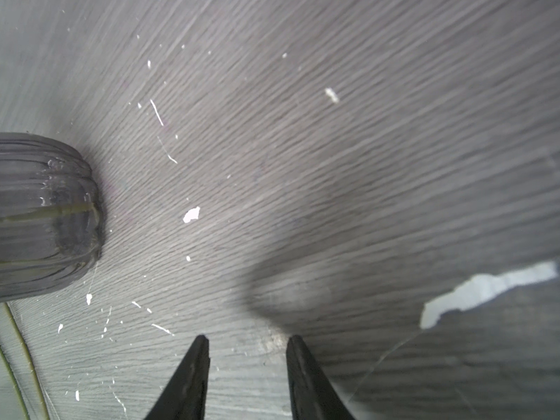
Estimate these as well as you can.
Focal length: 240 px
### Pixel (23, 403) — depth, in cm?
About 27.1 centimeters from the camera.

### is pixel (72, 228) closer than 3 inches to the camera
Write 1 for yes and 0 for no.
0

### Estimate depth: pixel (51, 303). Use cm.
About 20.4 centimeters.

